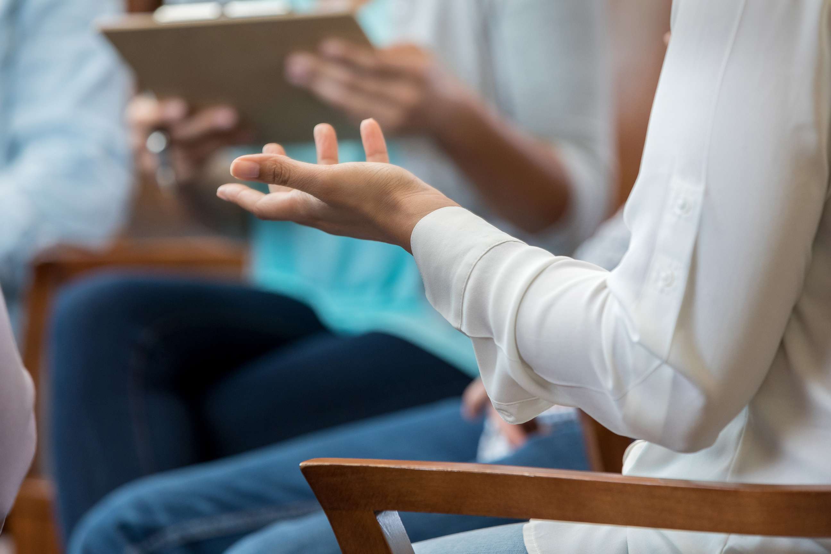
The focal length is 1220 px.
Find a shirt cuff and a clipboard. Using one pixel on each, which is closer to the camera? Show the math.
Shirt cuff: pixel (451, 255), depth ≈ 83.7 cm
Clipboard: pixel (236, 65), depth ≈ 127.5 cm
Depths: 83.7 < 127.5
Closer: shirt cuff
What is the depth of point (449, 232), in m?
0.838
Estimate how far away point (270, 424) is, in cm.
138.6
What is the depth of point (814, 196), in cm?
77.8
